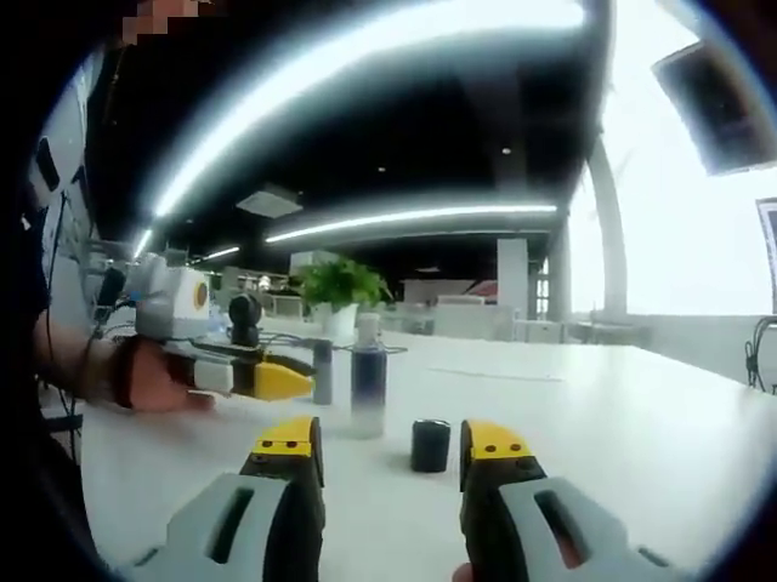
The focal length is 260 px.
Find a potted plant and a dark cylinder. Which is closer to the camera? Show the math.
Potted plant: at (338, 285), depth ≈ 91.2 cm
Dark cylinder: at (430, 433), depth ≈ 17.3 cm
Comparison: 17.3 < 91.2
Answer: dark cylinder
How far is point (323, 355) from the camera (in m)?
0.300
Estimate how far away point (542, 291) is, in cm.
441.1
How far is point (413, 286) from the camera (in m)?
4.854
